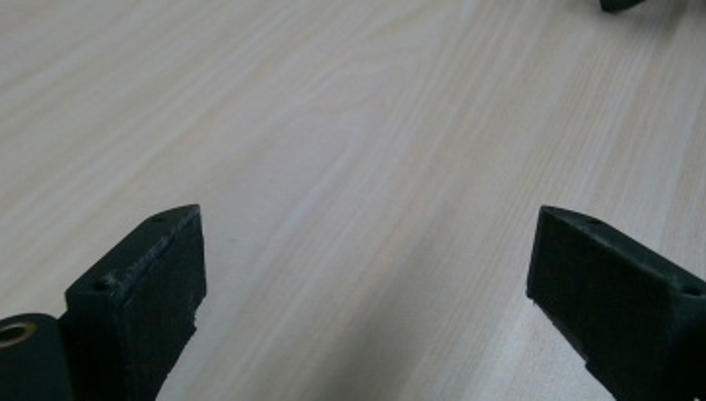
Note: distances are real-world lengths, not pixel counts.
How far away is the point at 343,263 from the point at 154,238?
0.277 feet

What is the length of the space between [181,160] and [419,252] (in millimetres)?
101

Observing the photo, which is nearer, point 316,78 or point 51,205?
point 51,205

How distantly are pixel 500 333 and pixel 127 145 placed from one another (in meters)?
0.161

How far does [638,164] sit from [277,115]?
0.519ft

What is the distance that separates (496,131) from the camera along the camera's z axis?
0.190 metres

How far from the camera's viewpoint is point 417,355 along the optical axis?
140 mm

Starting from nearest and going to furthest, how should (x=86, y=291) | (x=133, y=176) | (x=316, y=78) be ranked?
1. (x=86, y=291)
2. (x=133, y=176)
3. (x=316, y=78)

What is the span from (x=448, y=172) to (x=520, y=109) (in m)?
0.052

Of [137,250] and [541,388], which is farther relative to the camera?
[541,388]

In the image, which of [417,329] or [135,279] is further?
[417,329]

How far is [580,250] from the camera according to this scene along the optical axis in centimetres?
8.4

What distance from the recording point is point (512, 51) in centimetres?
21.7

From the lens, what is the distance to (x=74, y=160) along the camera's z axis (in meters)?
0.163

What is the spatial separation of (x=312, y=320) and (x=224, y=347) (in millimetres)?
30

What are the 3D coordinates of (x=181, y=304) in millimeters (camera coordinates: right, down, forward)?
(-34, 21, 83)

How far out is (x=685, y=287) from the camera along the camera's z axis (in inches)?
2.64

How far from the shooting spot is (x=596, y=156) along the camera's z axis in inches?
7.41

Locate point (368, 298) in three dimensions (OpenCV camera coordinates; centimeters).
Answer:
(0.5, 3.4, 14.8)

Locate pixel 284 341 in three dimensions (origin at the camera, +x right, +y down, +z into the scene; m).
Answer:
(-0.023, 0.047, 0.138)

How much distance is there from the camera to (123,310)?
6.3cm

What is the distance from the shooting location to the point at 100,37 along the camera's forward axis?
0.648 feet

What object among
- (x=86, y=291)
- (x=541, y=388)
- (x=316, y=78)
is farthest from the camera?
(x=316, y=78)
